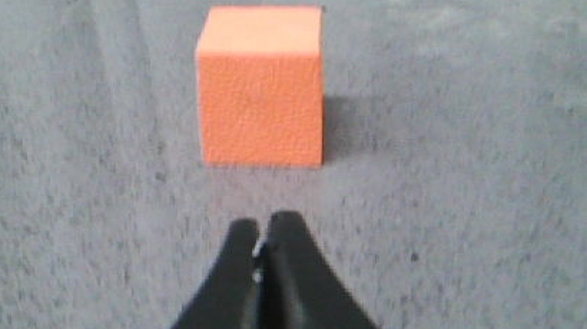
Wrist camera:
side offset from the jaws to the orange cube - 0.6 centimetres left
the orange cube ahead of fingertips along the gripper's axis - 20.9 centimetres
